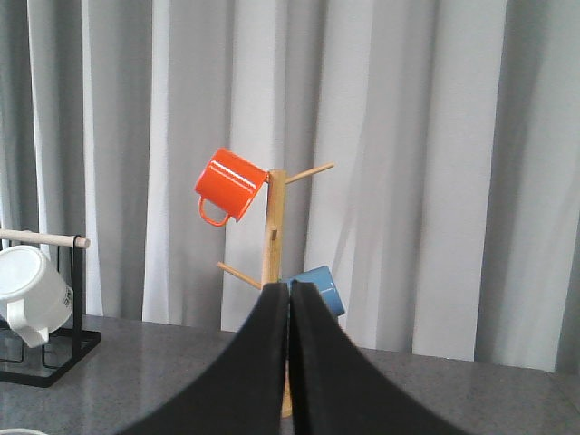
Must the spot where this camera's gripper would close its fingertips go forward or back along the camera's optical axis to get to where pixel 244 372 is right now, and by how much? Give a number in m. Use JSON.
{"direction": "back", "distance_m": 0.041}

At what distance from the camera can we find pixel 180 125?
68.9cm

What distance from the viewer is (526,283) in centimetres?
68.5

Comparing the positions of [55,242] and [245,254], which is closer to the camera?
[55,242]

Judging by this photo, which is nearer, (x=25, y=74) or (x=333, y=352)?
(x=333, y=352)

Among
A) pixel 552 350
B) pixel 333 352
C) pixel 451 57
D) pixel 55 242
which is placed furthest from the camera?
pixel 552 350

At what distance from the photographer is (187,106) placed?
69.0 centimetres

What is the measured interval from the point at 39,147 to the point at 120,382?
0.385 metres

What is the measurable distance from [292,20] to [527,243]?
48.0 centimetres

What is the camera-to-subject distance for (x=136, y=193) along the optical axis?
0.758 meters

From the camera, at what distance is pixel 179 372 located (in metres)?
0.622

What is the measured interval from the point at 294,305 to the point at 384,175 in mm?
598

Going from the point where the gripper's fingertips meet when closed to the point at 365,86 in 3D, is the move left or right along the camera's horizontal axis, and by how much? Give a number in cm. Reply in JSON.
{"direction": "right", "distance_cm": 10.9}

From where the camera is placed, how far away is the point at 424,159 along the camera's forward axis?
69.1 cm

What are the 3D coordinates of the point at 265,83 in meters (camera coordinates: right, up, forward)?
(-0.032, 0.179, 0.651)

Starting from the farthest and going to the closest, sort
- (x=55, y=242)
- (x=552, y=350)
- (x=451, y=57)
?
(x=552, y=350) > (x=451, y=57) > (x=55, y=242)

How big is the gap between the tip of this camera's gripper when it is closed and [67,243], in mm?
559

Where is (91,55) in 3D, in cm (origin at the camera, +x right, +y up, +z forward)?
(-29.2, 22.5, 67.2)

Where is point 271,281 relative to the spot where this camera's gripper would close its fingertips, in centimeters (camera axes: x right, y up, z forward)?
(-2.3, -6.5, 46.1)

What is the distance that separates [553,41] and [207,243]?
0.595 metres

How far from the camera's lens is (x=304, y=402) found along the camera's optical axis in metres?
0.072

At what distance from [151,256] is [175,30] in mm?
357

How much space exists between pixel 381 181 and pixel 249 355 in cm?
62.3

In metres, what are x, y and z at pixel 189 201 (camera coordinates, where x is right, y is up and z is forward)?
(-0.159, 0.009, 0.732)

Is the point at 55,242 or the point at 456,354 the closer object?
the point at 55,242

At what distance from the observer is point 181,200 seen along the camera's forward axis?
722 mm

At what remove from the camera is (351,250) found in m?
0.703
